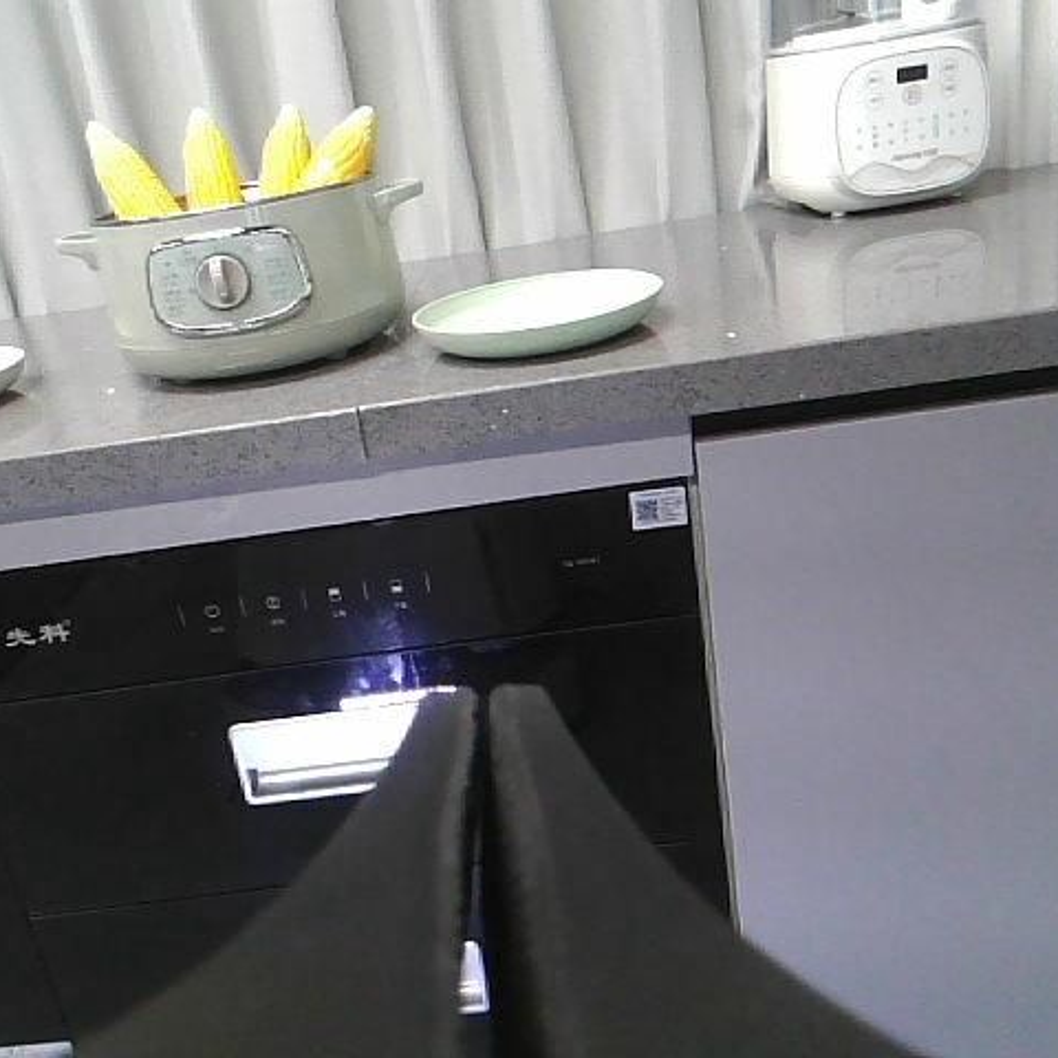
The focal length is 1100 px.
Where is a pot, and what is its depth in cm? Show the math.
Location: (243, 287)
Endpoints: (237, 204), (263, 369)
Apparent size = √((263 − 237)² + (369 − 204)²) = 167 px
Real size ≈ 12.4 cm
Distance from the camera = focal length × real size / apparent size = 1100 × 12.4 / 167 = 81.7 cm
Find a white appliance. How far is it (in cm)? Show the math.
Location: (878, 104)
Endpoints: (767, 117), (989, 98)
Apparent size = √((989 − 767)² + (117 − 98)²) = 223 px
Real size ≈ 21.9 cm
Distance from the camera = focal length × real size / apparent size = 1100 × 21.9 / 223 = 108.0 cm
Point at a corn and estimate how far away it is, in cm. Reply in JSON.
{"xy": [135, 188], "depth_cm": 91.4}
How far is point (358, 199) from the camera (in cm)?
86.2
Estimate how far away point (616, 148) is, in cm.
131.6
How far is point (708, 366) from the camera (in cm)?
73.8
